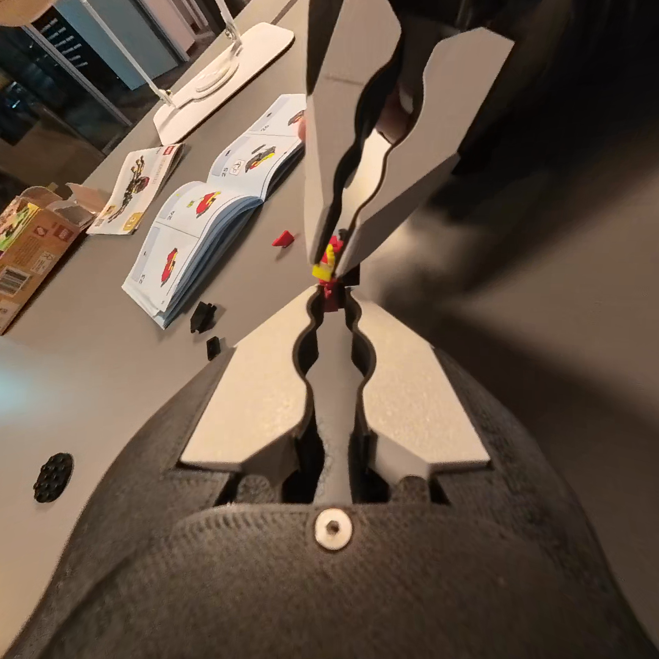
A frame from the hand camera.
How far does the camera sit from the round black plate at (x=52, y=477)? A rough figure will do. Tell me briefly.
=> About 226 mm from the camera.
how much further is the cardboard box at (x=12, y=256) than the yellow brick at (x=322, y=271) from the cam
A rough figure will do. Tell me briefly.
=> My estimate is 231 mm.
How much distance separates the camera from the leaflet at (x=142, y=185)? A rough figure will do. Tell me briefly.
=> About 380 mm from the camera.
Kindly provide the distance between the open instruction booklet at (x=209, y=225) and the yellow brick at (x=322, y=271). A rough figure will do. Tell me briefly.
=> Best guess: 154 mm.
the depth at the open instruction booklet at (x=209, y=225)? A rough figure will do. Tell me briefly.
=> Its depth is about 241 mm.
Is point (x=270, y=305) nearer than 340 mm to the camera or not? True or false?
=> true
